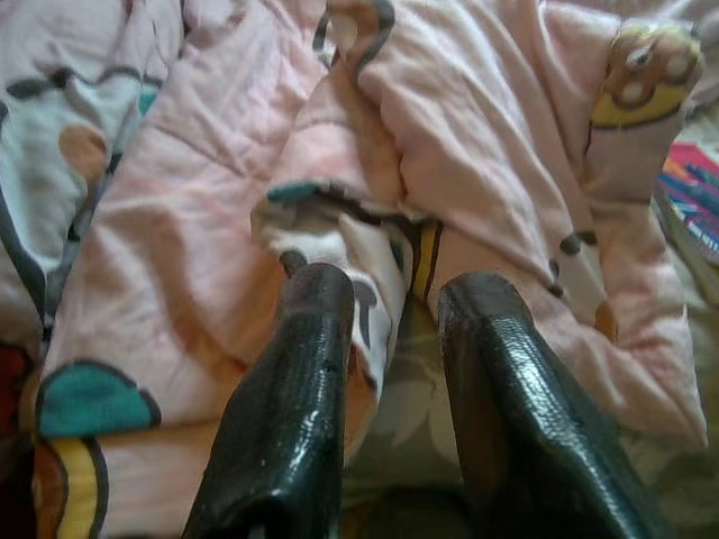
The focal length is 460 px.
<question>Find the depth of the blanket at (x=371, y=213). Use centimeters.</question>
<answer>24 cm.</answer>
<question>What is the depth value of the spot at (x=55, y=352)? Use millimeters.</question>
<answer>204 mm.</answer>
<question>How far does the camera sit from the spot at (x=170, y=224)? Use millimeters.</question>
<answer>240 mm.</answer>
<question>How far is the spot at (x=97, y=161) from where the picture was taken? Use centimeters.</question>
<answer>26 cm.</answer>
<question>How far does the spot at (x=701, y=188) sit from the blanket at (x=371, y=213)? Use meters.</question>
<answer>0.25 m.</answer>
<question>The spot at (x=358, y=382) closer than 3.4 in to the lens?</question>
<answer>No.</answer>
